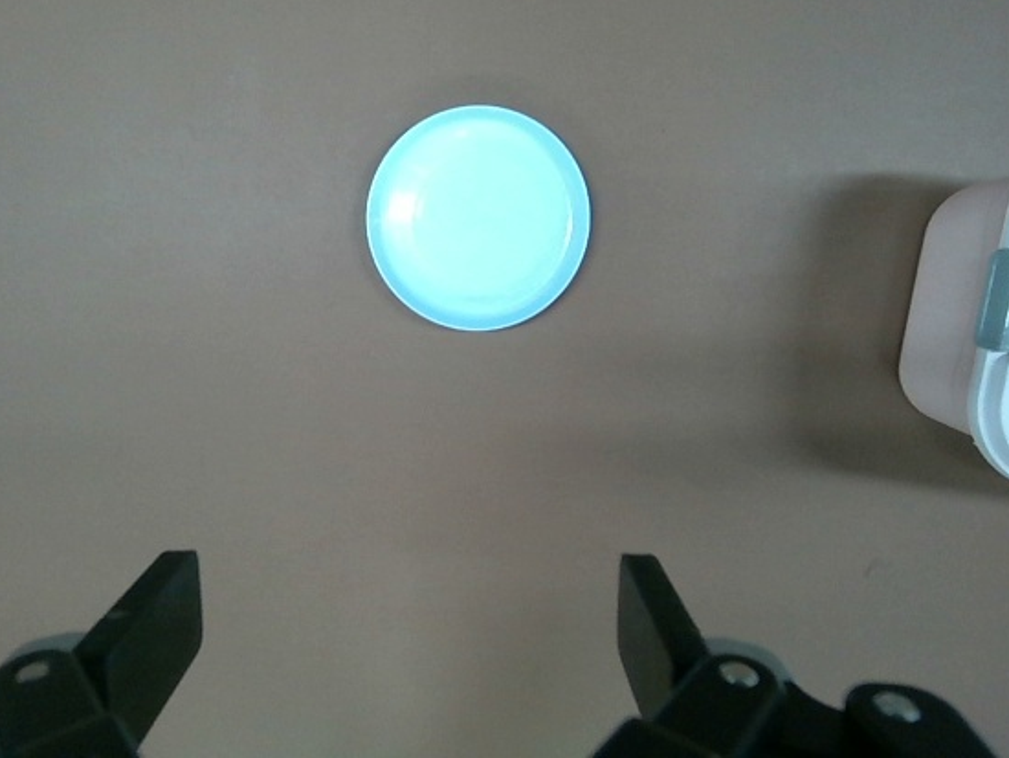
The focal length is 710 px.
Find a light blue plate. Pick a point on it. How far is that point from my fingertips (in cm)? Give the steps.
Where the fingertips would meet: pixel (408, 594), depth ≈ 16.4 cm
Light blue plate: pixel (477, 206), depth ≈ 60.0 cm
Ahead = object depth - fingertip depth = 60.0 - 16.4 = 43.6 cm
Right of the fingertips ≈ 3.1 cm
Down from the fingertips ≈ -16.2 cm
Distance = sqrt(ahead^2 + right^2 + down^2) = sqrt(43.6^2 + 3.1^2 + (-16.2)^2) = 46.6 cm
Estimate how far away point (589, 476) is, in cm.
62.3
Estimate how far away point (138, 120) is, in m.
0.615
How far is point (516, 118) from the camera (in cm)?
58.4
